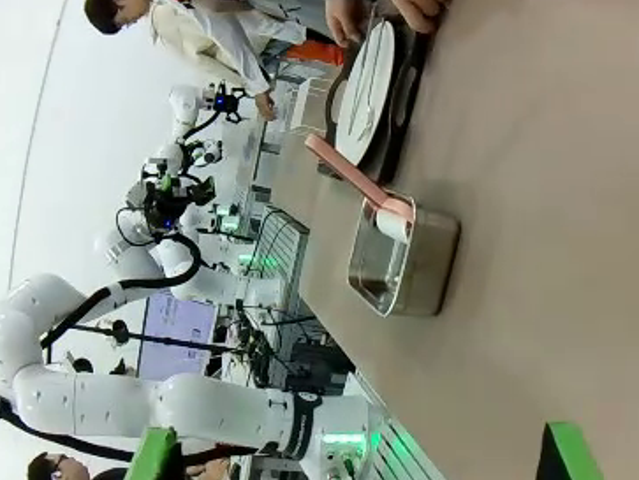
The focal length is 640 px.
larger camera distance the plate located at column 374, row 90 or the spot at column 467, row 67: The plate located at column 374, row 90
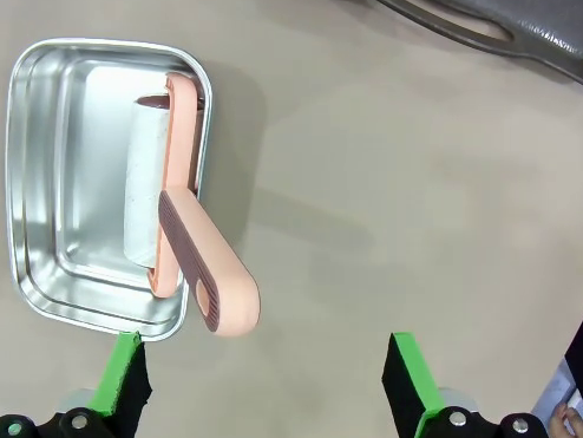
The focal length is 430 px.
larger camera distance the handle located at column 205, row 265 or the pan located at column 63, row 99: The pan
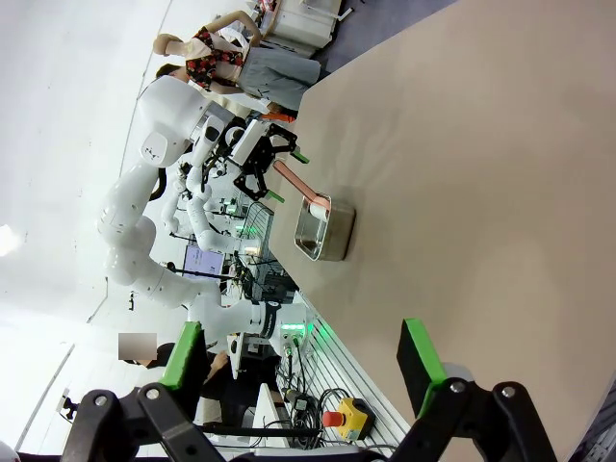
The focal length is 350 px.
larger camera distance the spot at column 45, row 255 or the spot at column 594, row 383: The spot at column 45, row 255
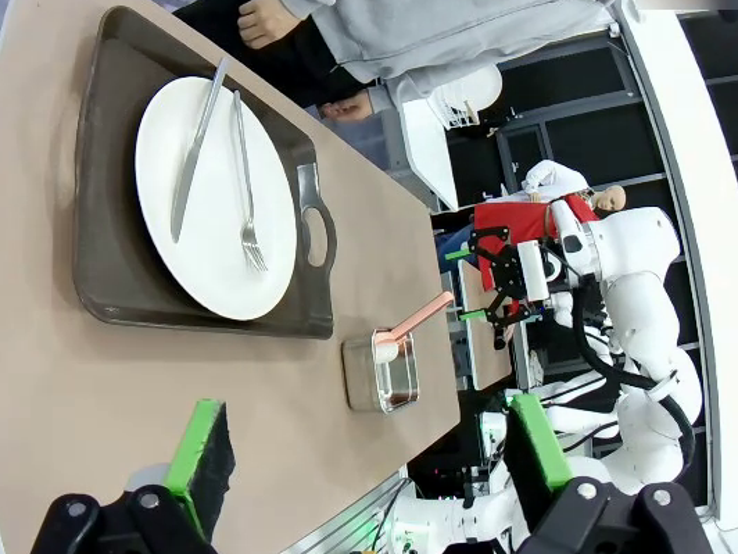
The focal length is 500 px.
larger camera distance the plate located at column 273, row 207 or the spot at column 407, row 443: The spot at column 407, row 443
